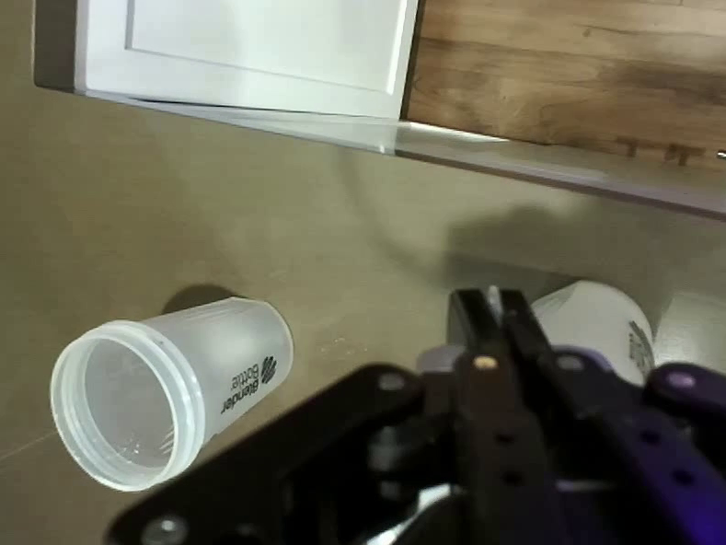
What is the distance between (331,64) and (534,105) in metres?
0.481

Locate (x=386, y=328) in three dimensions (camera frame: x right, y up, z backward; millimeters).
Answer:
(15, -36, -431)

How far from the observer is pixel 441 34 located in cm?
129.1

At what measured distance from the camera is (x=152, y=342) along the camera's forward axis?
34.5cm

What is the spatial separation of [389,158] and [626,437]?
32.5 centimetres

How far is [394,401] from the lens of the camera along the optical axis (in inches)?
4.55

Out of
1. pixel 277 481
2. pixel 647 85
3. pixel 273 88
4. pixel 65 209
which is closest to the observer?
pixel 277 481

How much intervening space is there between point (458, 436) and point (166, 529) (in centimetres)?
4.3

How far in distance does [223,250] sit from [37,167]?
177mm

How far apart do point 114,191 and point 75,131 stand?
54 millimetres

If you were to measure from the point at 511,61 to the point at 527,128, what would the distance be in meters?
0.127

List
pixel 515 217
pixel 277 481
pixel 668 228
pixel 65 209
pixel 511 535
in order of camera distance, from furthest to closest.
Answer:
pixel 65 209, pixel 515 217, pixel 668 228, pixel 277 481, pixel 511 535

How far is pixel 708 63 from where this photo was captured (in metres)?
1.129

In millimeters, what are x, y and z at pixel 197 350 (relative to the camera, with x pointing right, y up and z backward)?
(-88, -42, -361)

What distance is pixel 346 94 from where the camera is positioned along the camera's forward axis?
99.5 centimetres

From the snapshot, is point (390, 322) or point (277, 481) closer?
point (277, 481)

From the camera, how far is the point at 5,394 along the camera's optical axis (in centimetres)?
59.2

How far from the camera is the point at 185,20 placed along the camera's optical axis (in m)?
0.645

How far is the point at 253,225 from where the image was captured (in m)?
0.455

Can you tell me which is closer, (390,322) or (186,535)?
(186,535)

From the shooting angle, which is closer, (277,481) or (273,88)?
(277,481)

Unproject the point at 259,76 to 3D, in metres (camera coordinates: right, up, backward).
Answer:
(-0.119, 0.227, -0.783)

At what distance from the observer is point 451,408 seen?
12.2 centimetres
